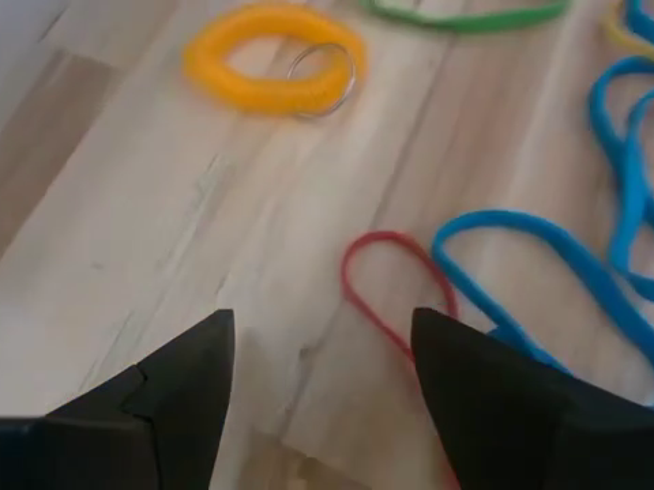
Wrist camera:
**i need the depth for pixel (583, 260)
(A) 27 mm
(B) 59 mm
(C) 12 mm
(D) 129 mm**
D

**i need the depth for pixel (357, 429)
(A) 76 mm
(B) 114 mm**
B

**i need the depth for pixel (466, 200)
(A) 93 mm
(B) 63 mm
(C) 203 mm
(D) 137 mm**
D

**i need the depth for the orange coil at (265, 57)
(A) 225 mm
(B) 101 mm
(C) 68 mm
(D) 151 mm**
D

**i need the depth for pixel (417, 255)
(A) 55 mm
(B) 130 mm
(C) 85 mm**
B

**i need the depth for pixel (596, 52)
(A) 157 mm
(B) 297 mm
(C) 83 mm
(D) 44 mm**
A

